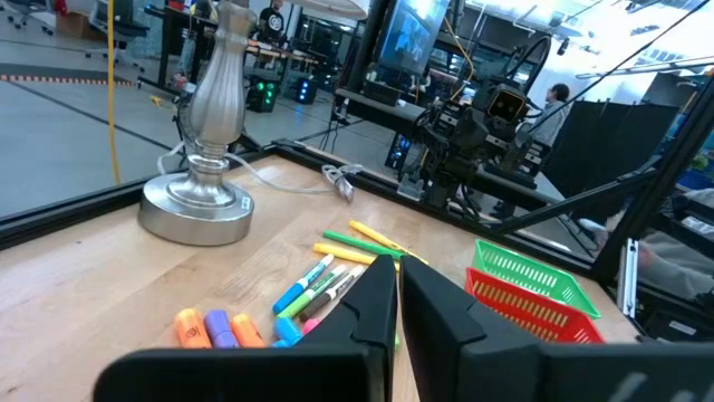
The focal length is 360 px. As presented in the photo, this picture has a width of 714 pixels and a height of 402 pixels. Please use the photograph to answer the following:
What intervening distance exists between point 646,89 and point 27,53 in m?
6.84

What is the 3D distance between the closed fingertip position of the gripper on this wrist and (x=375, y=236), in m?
0.45

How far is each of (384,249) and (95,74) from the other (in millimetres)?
4775

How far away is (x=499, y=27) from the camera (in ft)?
13.93

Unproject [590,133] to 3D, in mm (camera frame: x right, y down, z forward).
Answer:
(2433, -750, 3775)

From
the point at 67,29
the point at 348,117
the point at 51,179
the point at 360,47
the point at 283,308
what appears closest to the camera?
the point at 283,308

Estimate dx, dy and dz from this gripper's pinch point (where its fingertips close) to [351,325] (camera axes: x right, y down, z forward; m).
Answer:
(-0.012, 0.002, -0.045)

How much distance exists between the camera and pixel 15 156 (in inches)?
82.06

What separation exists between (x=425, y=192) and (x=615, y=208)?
42.2 cm

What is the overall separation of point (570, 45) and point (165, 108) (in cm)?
483.1

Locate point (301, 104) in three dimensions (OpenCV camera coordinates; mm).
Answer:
(-859, -1477, 5327)

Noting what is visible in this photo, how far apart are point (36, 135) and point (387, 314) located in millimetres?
3220

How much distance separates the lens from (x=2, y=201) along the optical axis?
1.69 meters

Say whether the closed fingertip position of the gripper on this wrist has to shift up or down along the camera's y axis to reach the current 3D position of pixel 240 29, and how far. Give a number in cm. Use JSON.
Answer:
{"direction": "up", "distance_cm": 19.7}

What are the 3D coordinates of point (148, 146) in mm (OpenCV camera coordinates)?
(-1674, -458, 2844)

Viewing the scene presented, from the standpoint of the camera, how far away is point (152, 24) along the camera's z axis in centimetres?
447.3

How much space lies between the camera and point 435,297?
0.08 meters

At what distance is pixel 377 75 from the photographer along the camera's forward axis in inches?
45.22

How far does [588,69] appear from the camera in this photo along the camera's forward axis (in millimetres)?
4402

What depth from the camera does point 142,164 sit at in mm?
2530

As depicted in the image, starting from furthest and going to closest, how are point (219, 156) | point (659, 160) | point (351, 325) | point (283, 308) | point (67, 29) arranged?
point (67, 29), point (659, 160), point (219, 156), point (283, 308), point (351, 325)

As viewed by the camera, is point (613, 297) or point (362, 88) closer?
point (613, 297)

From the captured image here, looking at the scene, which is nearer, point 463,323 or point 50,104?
point 463,323

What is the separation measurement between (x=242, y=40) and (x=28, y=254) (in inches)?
10.92

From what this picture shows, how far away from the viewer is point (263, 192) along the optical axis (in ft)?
1.94

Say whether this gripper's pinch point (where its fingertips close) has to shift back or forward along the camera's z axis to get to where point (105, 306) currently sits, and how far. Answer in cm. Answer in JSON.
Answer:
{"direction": "forward", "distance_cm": 18.0}
